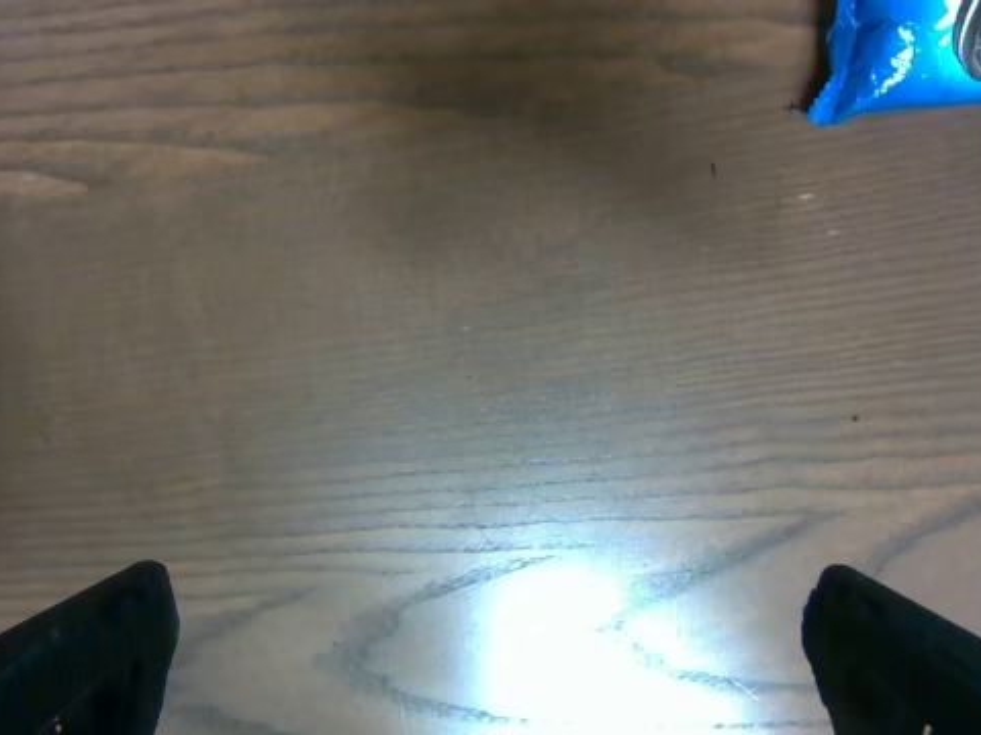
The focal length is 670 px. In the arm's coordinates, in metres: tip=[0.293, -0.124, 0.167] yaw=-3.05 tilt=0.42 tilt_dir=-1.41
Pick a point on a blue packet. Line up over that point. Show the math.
Blue packet: pixel (922, 52)
Where the gripper would land: (495, 436)
Gap right in the image ≈ 0.153 m
Gap up in the image ≈ 0.145 m
Image right, in the arm's axes = (cos(yaw), sin(yaw)) = (cos(-3.05), sin(-3.05)) = (-0.996, -0.091)
Image up, in the arm's axes = (-sin(yaw), cos(yaw)) = (0.091, -0.996)
Move = gap right · image right + gap up · image up = 0.153 · (-0.996, -0.091) + 0.145 · (0.091, -0.996) = (-0.139, -0.158) m
Target = tip + move = (0.293, -0.124) + (-0.139, -0.158) = (0.154, -0.282) m
Length of the move = √((-0.139)² + (-0.158)²) = 0.210 m
Lined up to begin with (within 0.02 m)? 0.210 ≥ 0.02, so no
